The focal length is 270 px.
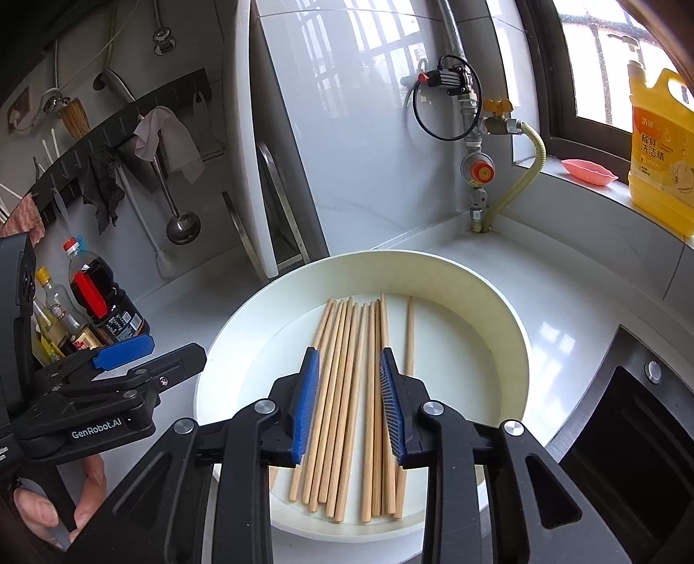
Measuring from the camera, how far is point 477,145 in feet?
1.100

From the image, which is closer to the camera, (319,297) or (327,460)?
(327,460)

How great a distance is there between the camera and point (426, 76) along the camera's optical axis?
0.264 m

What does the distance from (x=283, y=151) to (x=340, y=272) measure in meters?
0.174

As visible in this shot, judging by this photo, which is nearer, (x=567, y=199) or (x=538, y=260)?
(x=567, y=199)

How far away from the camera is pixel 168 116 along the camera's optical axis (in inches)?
11.32

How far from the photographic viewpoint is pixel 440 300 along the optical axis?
11.69 inches

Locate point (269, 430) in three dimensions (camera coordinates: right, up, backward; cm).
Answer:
(-2.4, -4.1, -7.1)

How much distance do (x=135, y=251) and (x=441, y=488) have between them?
63.3cm

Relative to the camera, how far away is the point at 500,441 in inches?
2.41

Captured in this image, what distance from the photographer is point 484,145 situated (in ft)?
1.163

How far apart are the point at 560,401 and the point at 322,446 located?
0.766ft

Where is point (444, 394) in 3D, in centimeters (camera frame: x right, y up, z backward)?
(8.5, -8.7, -21.6)

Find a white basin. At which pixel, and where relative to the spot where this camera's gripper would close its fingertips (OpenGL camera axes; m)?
(477, 278), offset (0.124, 0.054, -0.108)

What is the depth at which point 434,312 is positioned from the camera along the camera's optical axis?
0.955ft

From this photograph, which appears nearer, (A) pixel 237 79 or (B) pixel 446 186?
(A) pixel 237 79

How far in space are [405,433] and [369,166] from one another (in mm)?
338

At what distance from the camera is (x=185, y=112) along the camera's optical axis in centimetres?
33.1
